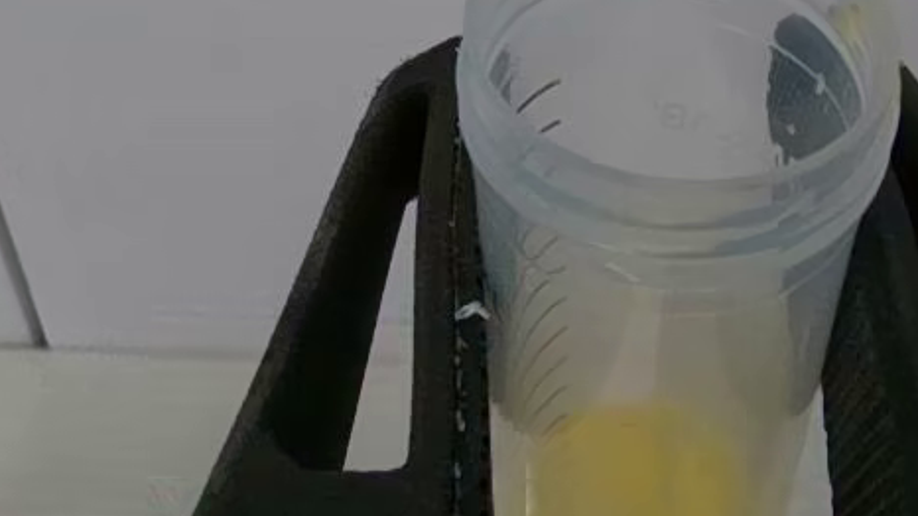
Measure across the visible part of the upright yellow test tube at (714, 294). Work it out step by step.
Real span ≈ 2.8 cm
Endpoints: (485, 289), (840, 298)
Span in pixels = √((840 - 485)² + (298 - 289)²) = 355 px
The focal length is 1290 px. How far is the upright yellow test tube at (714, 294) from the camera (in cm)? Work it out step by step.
Distance from the camera = focal length · real span / span in pixels = 1290 · 2.8 / 355 = 10.2 cm
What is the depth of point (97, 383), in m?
0.354
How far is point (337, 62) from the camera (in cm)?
29.1
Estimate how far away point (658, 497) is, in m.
0.111
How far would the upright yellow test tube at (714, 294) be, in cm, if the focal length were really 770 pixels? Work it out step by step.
Distance from the camera = focal length · real span / span in pixels = 770 · 2.8 / 355 = 6.1 cm
